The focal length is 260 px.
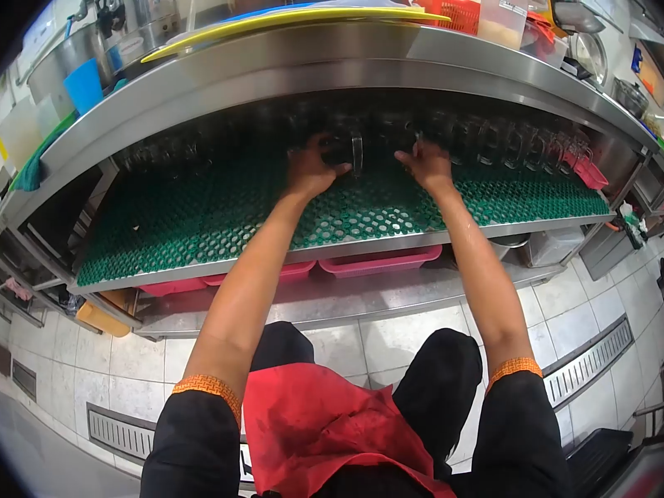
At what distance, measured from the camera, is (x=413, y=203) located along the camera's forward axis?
47.1 centimetres

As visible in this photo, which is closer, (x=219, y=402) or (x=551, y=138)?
(x=219, y=402)

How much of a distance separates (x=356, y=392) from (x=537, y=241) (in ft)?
2.593

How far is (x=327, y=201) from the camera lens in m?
0.485

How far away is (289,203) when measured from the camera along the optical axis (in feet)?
1.257

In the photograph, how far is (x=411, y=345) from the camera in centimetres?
79.9

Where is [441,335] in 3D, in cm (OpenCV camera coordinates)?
(24.3, 19.4, 51.0)

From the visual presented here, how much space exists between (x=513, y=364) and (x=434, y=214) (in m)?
0.303

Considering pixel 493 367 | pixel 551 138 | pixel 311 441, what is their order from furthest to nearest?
pixel 551 138
pixel 311 441
pixel 493 367

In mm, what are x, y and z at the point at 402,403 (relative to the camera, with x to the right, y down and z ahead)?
(143, 323, 448)

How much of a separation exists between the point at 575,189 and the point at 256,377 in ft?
3.404

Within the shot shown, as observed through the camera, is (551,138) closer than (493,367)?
No

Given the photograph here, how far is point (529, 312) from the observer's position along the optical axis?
2.723 feet

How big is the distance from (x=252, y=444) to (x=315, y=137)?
2.162ft

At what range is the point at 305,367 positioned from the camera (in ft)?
1.691

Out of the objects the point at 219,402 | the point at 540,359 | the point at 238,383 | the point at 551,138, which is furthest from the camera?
the point at 540,359

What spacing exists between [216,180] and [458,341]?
2.189ft

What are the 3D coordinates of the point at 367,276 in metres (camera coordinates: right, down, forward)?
(0.108, 0.085, 0.781)

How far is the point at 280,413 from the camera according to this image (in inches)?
16.59

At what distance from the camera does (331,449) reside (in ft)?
1.274

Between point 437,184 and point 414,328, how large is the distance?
0.613 meters

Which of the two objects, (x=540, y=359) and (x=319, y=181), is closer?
(x=319, y=181)

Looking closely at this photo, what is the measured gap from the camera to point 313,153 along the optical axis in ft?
1.407
